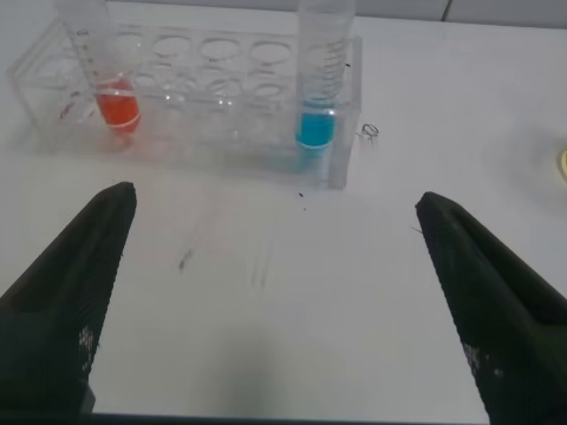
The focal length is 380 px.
Question: Depth of the spot at column 397, row 328 from the viewer? I need it in m.
Answer: 0.228 m

Question: Depth of the spot at column 85, row 47 from the viewer? I need it in m.
Answer: 0.227 m

Question: Depth of the spot at column 37, row 41 from the viewer? I need it in m.
Answer: 0.400 m

Question: Depth of the spot at column 448, row 111 from the viewer? I need it in m.
Answer: 0.350 m

Question: Depth of the spot at column 200, row 18 from the viewer? I need it in m.
Answer: 0.437 m

